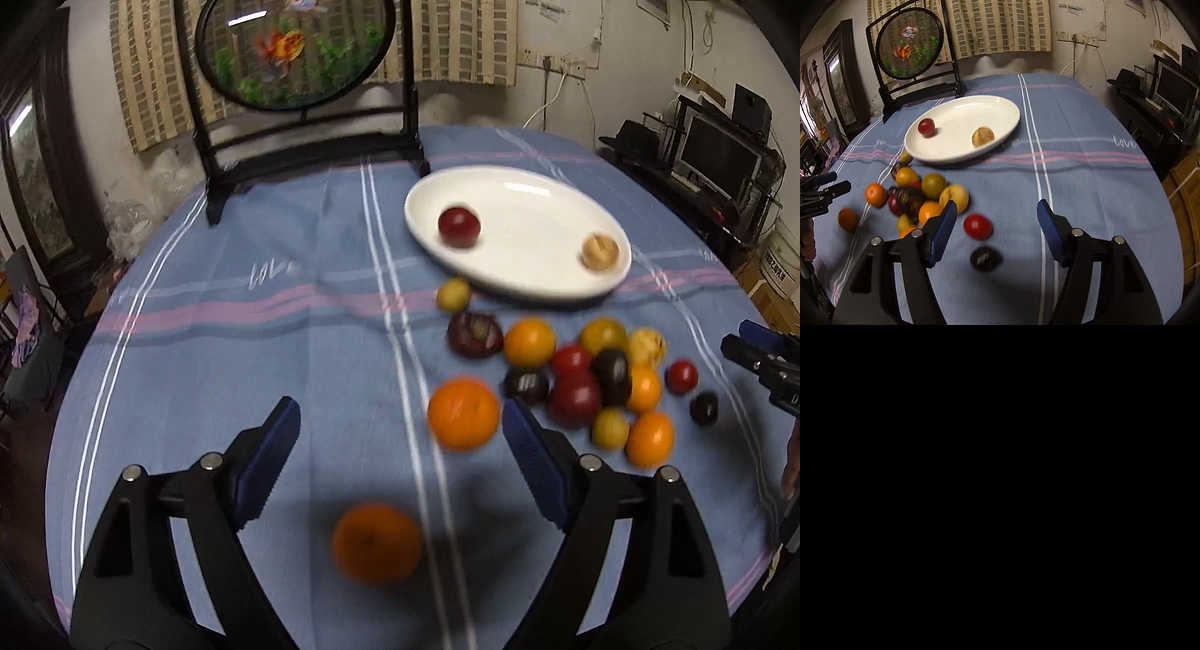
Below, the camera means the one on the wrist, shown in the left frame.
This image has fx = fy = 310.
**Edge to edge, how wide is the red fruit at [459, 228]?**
Approx. 3.9 cm.

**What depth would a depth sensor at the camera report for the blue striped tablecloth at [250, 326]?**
Approx. 24.5 cm.

